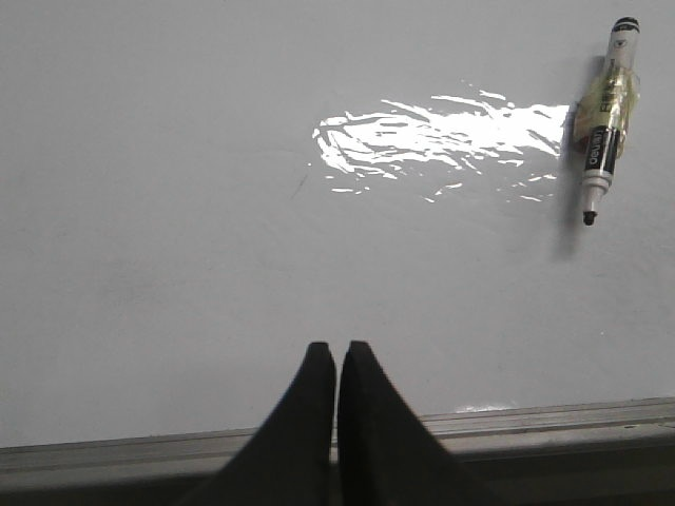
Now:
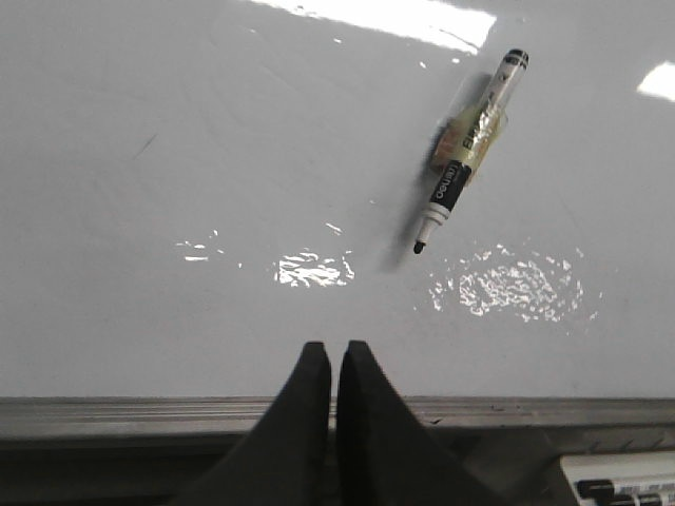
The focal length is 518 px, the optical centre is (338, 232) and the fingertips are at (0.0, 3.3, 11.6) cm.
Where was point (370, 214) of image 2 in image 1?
[525, 207]
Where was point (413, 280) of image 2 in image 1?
[596, 266]
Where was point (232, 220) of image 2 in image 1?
[387, 236]
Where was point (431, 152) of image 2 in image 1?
[569, 135]
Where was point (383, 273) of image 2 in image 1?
[558, 263]
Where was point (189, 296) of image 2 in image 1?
[364, 314]
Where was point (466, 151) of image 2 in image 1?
[606, 114]
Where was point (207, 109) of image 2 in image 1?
[345, 145]
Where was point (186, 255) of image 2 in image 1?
[353, 274]
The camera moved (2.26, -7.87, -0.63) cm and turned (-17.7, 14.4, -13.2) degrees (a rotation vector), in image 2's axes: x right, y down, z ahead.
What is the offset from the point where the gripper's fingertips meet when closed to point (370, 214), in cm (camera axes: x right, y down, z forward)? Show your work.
Same point in image 1: (525, 207)
Lens distortion: small
Corrected for the turn = (525, 207) rotated by (17.7, -14.4, 13.2) degrees = (413, 76)
Disparity in y = 76 − 214 = -138 px
Pixels from centre = 76 − 232 = -156 px
Depth = (focal length × move down − pixels from centre × move ahead) / disparity = (518 × (-7.87) − (-156) × (-0.63)) / (-138) = (-4076.66 − 98.28) / (-138) = -4174.94 / (-138) = 30.3 cm
Right of the camera = (x − centre x) × depth / focal length = (370 − 338) × 30.3 / 518 = 1.9 cm
Down from the camera = (y − centre y) × depth / focal length = (214 − 232) × 30.3 / 518 = -1.1 cm
Offset = (right, down, depth) − fingertips = (1.9, -1.1, 30.3) − (0.0, 3.3, 11.6) = (1.9, -4.4, 18.7) cm
Would the fingertips close on that exact spot? no
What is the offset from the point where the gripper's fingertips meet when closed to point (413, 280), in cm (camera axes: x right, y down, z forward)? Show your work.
Same point in image 1: (596, 266)
Lens distortion: small
Corrected for the turn = (596, 266) rotated by (17.7, -14.4, 13.2) degrees = (456, 148)
Disparity in y = 148 − 280 = -132 px
Pixels from centre = 148 − 232 = -84 px
Depth = (focal length × move down − pixels from centre × move ahead) / disparity = (518 × (-7.87) − (-84) × (-0.63)) / (-132) = (-4076.66 − 52.92) / (-132) = -4129.58 / (-132) = 31.3 cm
Right of the camera = (x − centre x) × depth / focal length = (413 − 338) × 31.3 / 518 = 4.5 cm
Down from the camera = (y − centre y) × depth / focal length = (280 − 232) × 31.3 / 518 = 2.9 cm
Offset = (right, down, depth) − fingertips = (4.5, 2.9, 31.3) − (0.0, 3.3, 11.6) = (4.5, -0.4, 19.7) cm
Would the fingertips close on that exact spot? no
